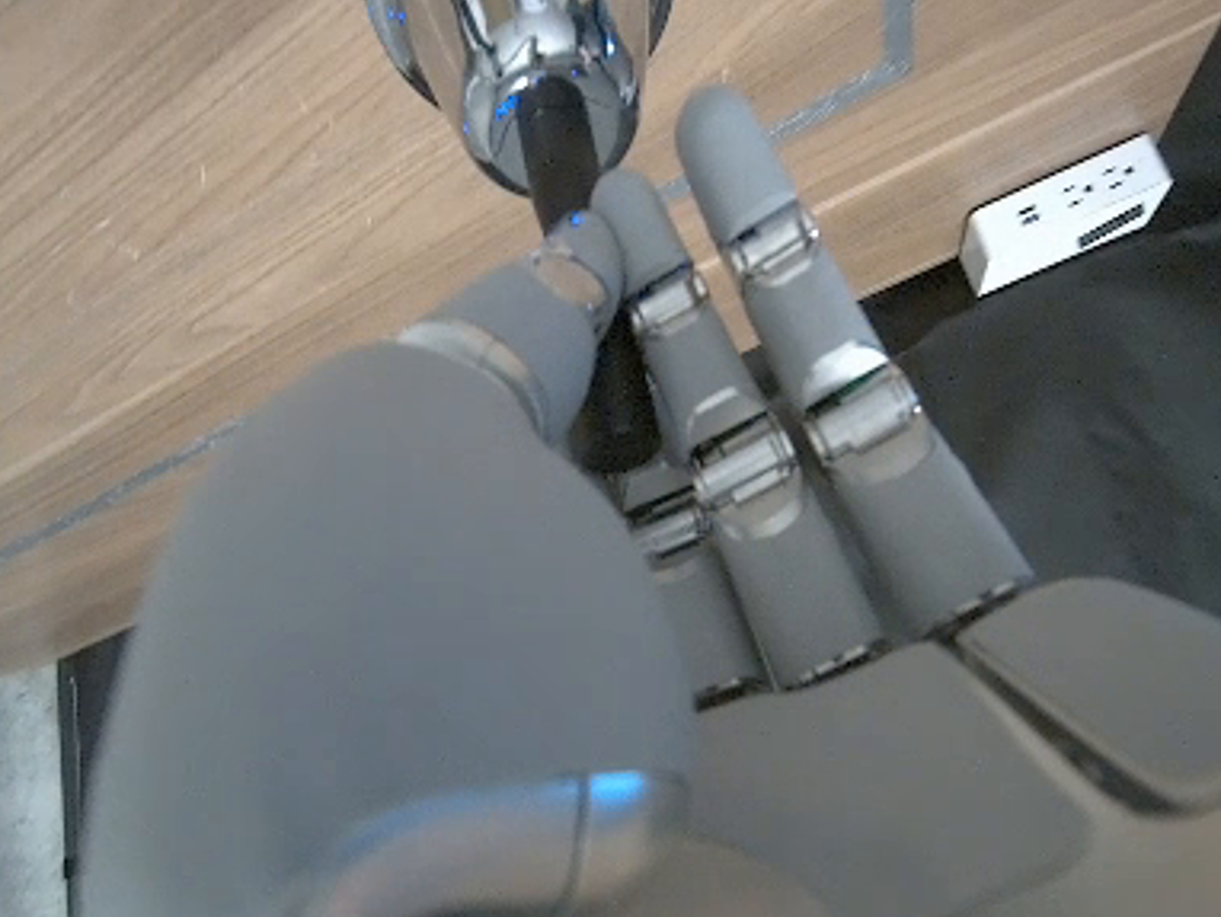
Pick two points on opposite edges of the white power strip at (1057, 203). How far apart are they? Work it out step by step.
Actual span ≈ 6.4 cm
Edge pixels: (1046, 177), (1079, 250)
Span in pixels = √((1079 − 1046)² + (250 − 177)²) = 80 px
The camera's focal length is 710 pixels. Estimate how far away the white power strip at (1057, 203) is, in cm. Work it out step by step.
Distance = focal length × actual span ÷ span in pixels = 710 × 6.4 ÷ 80 = 56.8 cm
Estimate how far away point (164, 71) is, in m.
0.319
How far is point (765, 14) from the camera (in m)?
0.378
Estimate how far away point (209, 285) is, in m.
0.443
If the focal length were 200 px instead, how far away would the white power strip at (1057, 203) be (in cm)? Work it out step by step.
Distance = focal length × actual span ÷ span in pixels = 200 × 6.4 ÷ 80 = 16.0 cm
